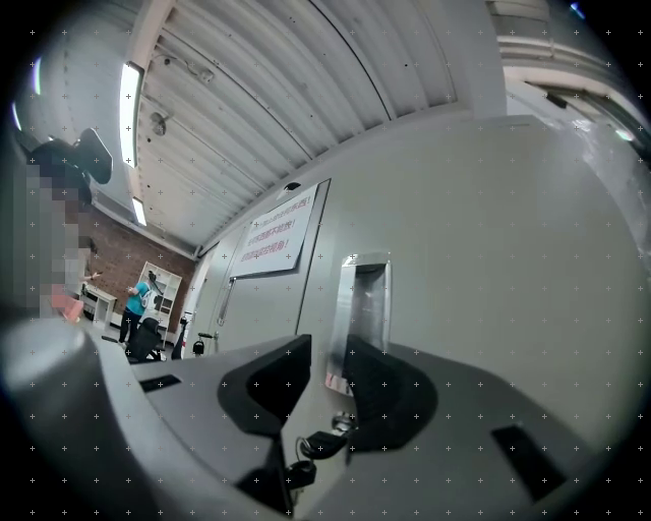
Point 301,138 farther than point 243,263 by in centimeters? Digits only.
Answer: 78.9
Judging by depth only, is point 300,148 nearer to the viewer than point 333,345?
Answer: no
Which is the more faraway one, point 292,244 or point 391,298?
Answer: point 292,244
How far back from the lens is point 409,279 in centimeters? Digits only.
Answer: 10.2
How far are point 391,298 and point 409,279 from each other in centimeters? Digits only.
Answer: 1.9
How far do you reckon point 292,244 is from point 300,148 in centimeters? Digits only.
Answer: 137.0
